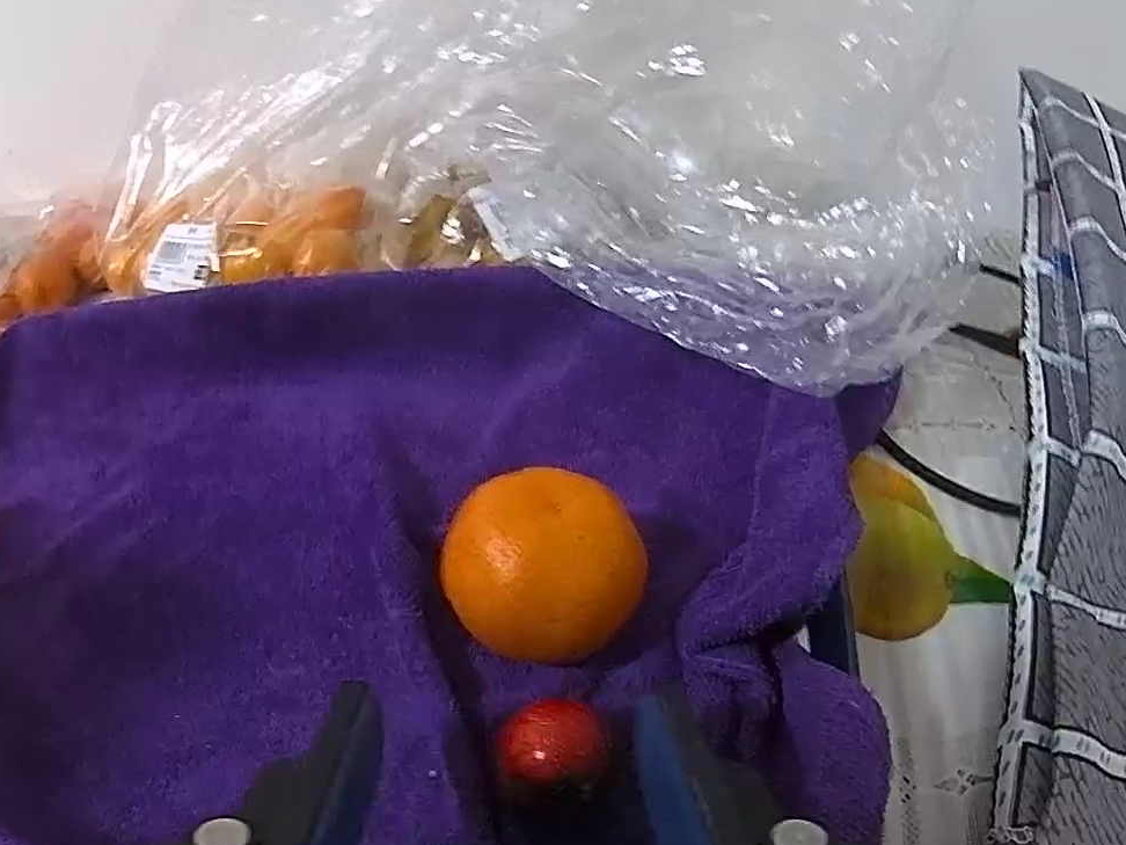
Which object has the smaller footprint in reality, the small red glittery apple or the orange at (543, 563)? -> The small red glittery apple.
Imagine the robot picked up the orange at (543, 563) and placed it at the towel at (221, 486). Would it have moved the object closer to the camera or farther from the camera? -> Farther.
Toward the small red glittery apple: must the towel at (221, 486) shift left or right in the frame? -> Right.
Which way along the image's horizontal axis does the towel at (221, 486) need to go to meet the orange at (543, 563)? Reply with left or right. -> Right.
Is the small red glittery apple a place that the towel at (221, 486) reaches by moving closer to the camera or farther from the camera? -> Closer.
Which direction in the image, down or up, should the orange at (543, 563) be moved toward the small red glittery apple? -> Down.
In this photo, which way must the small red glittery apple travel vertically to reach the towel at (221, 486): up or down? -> Up.
